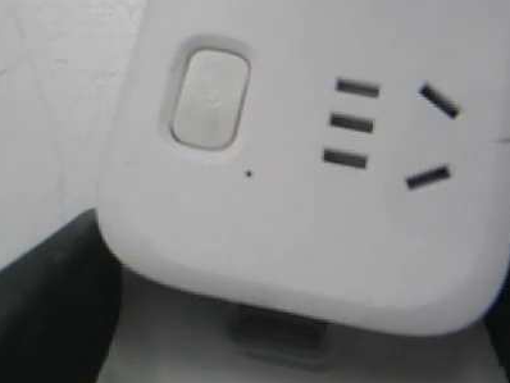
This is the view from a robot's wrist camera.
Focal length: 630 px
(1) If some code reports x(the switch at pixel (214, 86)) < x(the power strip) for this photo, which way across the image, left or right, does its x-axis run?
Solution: Right
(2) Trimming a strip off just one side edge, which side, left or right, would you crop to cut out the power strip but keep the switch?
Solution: Right
